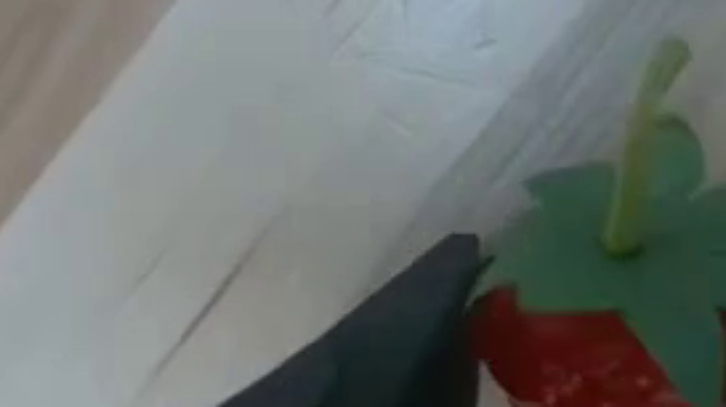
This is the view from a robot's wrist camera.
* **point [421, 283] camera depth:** 9.0 cm
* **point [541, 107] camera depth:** 10.4 cm
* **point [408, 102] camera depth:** 10.9 cm
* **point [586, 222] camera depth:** 9.7 cm
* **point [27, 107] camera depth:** 12.4 cm
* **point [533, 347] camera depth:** 9.0 cm
